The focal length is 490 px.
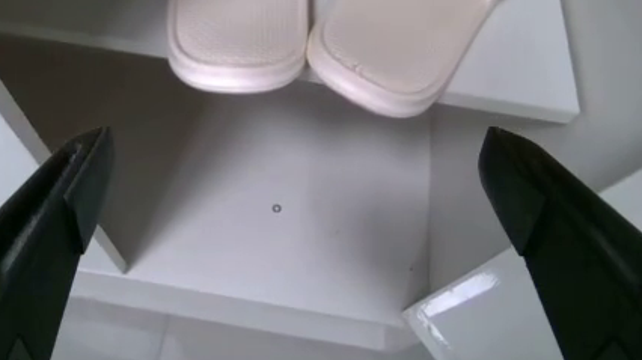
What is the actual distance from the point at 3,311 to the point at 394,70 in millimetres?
214

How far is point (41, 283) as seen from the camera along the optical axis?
8.1 cm

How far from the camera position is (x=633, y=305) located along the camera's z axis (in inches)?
3.15

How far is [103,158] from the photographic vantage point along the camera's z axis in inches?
4.31

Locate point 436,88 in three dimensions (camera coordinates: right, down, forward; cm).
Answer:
(5.9, -4.8, 26.1)

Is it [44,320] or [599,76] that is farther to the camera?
[599,76]

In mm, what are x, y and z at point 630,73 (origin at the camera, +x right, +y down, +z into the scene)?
(148, -52, 250)

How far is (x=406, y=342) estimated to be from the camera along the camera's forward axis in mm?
534

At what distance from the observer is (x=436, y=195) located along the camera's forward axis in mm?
518

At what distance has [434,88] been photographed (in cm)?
26.0

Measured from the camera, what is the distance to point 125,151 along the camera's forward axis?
0.520m

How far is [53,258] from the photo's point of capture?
86 mm

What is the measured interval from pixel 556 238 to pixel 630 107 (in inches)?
7.31

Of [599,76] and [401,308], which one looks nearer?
[599,76]

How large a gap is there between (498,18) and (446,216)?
226 mm

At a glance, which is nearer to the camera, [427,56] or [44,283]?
[44,283]
